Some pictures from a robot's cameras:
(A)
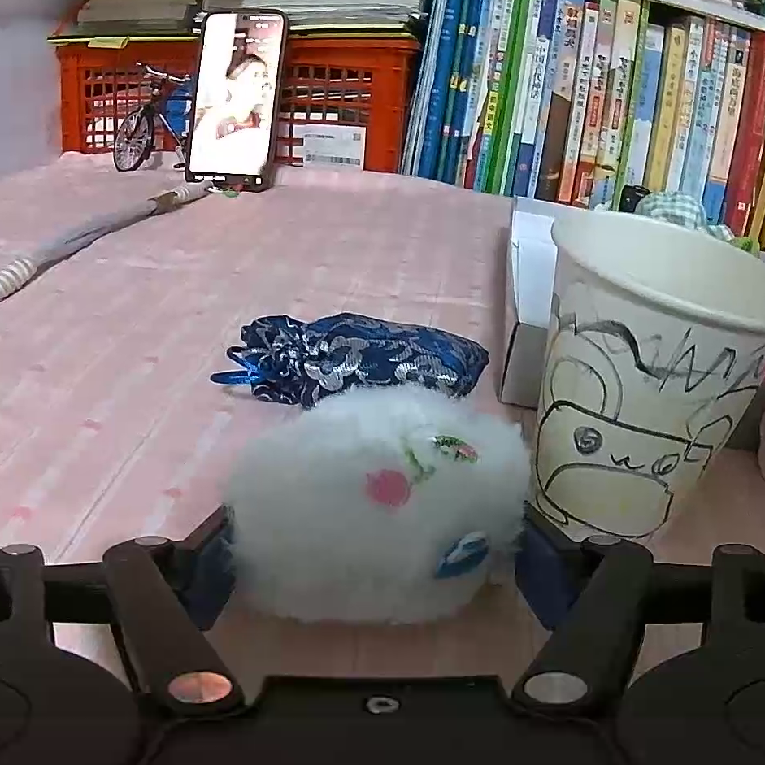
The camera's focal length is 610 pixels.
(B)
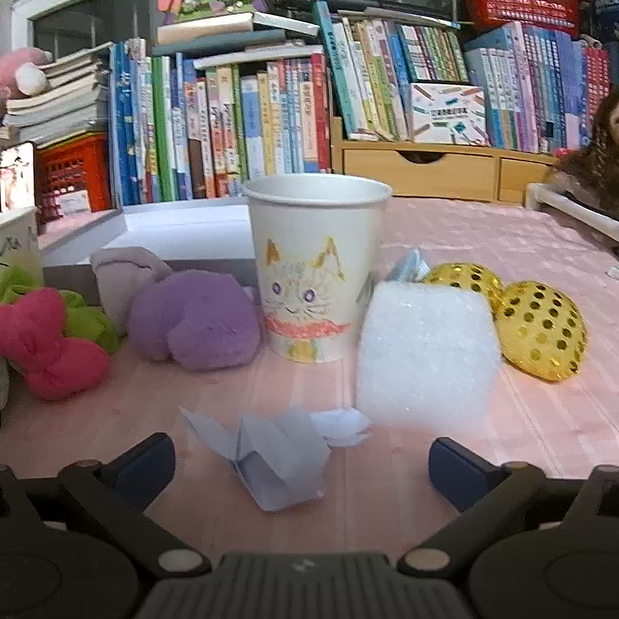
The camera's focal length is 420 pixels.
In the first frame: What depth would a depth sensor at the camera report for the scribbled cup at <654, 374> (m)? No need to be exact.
0.13
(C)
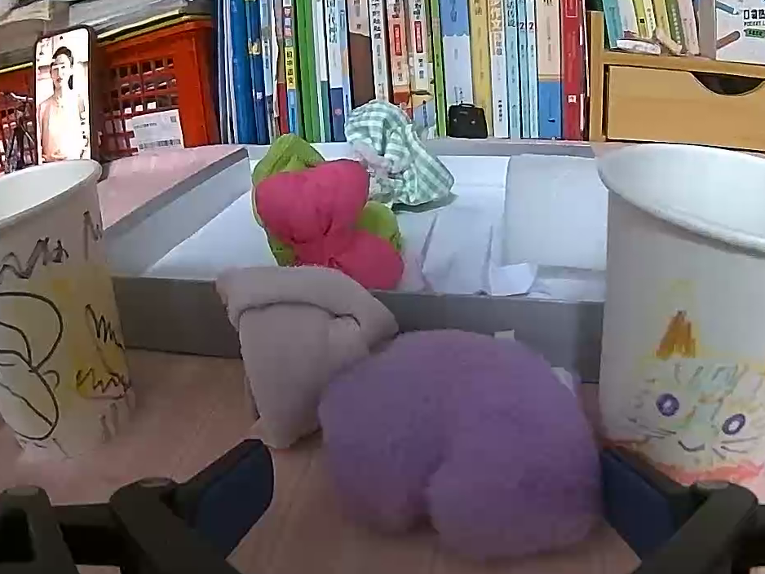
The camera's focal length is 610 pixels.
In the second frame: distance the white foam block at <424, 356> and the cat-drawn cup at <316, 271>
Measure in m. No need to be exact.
0.07
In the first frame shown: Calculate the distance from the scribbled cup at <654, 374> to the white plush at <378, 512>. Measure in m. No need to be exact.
0.07
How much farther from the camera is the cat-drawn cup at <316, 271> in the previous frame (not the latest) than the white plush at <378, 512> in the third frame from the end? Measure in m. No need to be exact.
0.07
